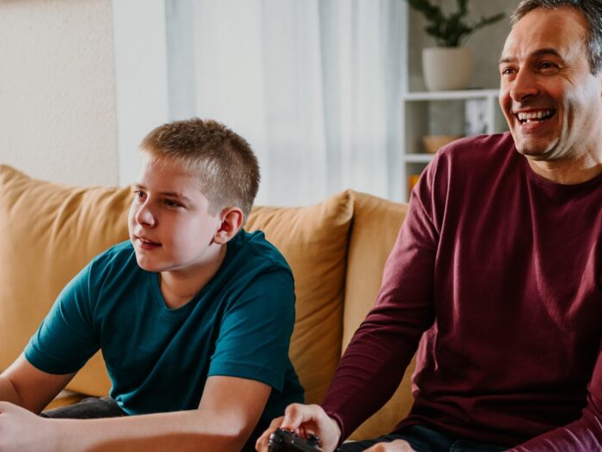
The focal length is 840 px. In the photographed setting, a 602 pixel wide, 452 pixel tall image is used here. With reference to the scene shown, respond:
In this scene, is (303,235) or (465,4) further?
(465,4)

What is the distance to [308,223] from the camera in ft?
5.64

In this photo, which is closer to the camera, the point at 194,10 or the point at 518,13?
the point at 518,13

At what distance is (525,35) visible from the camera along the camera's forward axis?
1.31 m

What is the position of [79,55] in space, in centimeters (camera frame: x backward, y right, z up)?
(-262, -69, 53)

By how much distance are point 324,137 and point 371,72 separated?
25.8 inches

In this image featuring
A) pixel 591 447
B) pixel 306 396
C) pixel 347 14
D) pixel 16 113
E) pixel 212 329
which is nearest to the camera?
pixel 591 447

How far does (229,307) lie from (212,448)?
240mm

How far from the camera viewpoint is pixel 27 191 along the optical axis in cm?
215

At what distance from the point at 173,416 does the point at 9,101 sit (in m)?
1.84

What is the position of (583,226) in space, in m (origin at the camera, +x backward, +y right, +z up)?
(-1.28, 0.43, 0.00)

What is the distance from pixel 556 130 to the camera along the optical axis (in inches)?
50.5

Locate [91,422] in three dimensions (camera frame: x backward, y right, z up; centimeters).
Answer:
(-125, -31, -29)

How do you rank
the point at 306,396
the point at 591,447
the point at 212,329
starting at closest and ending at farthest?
the point at 591,447 < the point at 212,329 < the point at 306,396

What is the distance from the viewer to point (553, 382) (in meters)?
1.27

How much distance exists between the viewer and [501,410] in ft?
4.33

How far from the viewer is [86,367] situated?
191cm

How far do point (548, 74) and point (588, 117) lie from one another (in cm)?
9

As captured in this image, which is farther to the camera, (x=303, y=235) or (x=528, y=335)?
(x=303, y=235)

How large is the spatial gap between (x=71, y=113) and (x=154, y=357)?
1416 millimetres

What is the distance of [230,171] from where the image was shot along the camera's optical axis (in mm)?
1453

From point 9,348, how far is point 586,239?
138cm

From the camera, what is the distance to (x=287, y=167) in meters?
3.37
